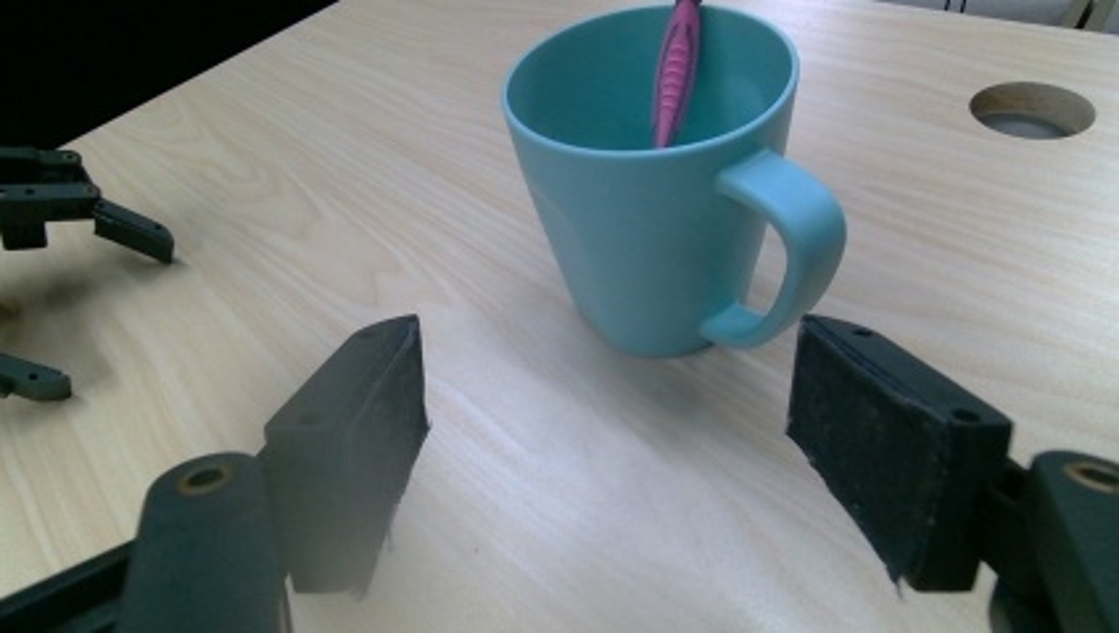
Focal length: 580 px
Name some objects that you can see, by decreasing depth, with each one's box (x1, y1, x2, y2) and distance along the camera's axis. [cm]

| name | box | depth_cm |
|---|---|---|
| pink toothbrush | [655, 0, 702, 148] | 18.9 |
| teal mug | [504, 5, 847, 356] | 17.1 |

